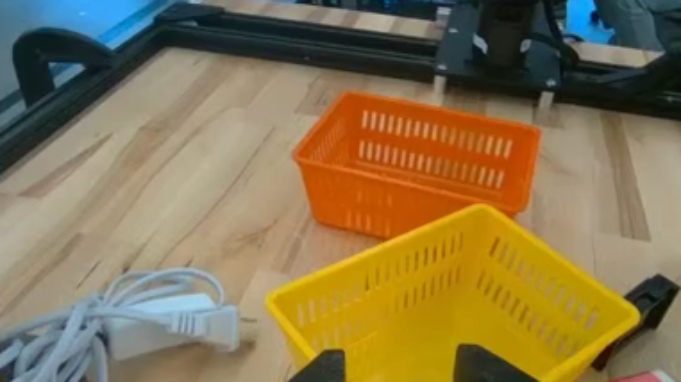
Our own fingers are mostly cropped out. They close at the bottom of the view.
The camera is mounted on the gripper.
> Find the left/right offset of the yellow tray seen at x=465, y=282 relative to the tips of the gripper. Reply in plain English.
I'd say 6.0 cm right.
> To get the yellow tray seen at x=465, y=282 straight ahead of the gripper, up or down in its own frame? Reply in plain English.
It's down in the gripper's frame.
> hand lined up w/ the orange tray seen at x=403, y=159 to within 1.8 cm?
No.
